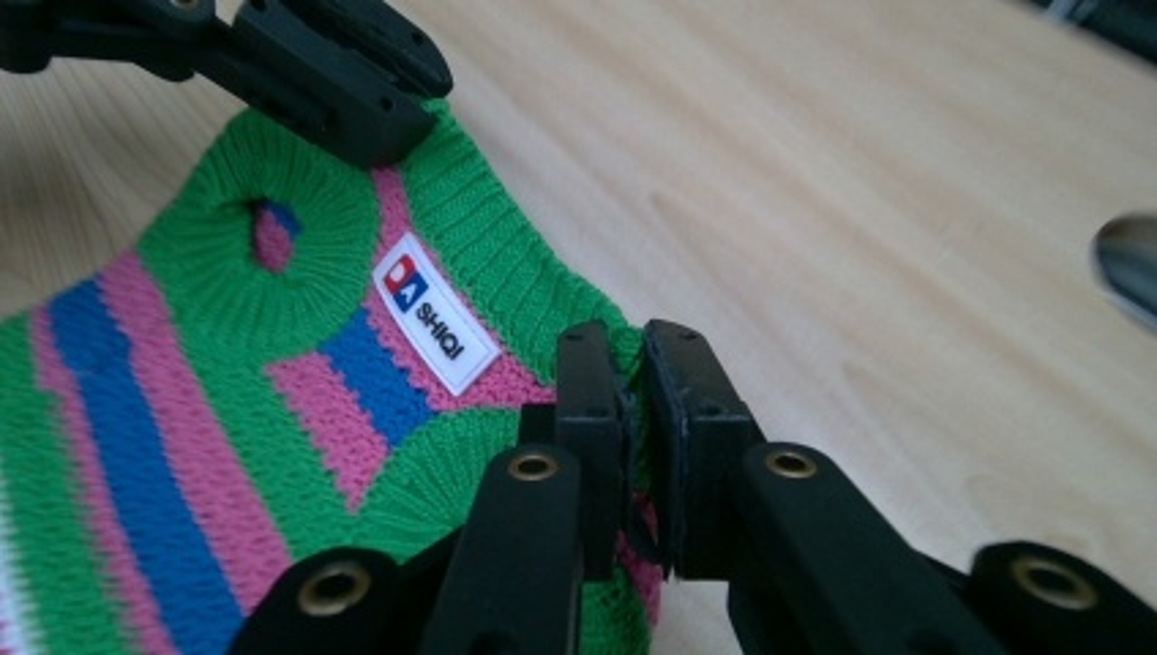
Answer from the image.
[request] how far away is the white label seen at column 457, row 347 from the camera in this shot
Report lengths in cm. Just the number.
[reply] 12.9
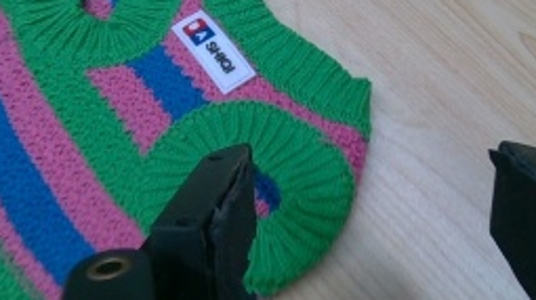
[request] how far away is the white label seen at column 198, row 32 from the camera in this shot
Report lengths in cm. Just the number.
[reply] 17.6
